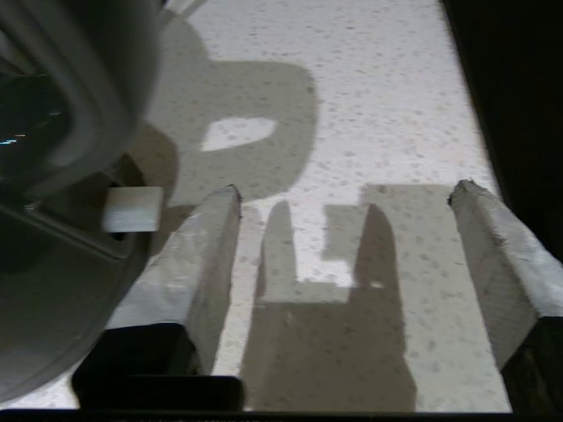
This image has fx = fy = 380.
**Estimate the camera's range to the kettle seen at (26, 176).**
Depth: 98 millimetres.

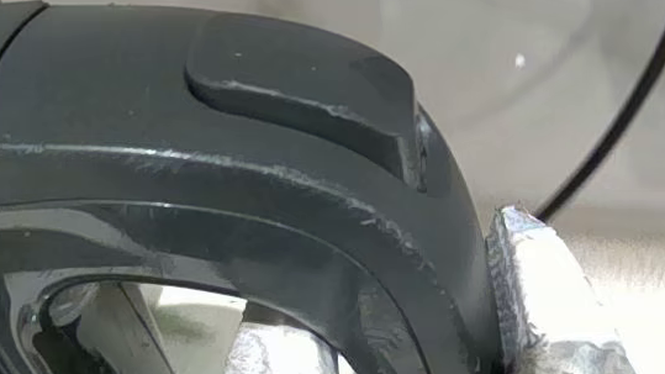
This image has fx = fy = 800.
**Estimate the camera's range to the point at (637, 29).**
Depth: 336 millimetres.

